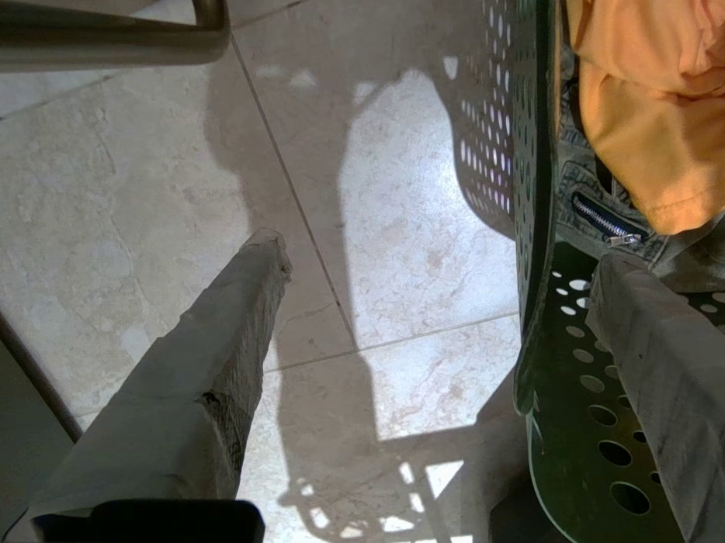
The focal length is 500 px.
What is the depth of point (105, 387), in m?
0.608
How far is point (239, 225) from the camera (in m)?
0.517
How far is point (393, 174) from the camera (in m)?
0.493
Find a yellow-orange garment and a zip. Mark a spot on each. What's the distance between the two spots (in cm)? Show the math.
Yellow-orange garment: at (696, 146), depth ≈ 32.3 cm
Zip: at (621, 233), depth ≈ 40.3 cm
Offset across the image ≈ 5.1 cm
Depth offset = 40.3 − 32.3 = 8.0 cm
Total distance = √(offset across the image² + depth offset²) = √(5.1² + 8.0²) = 9.5 cm
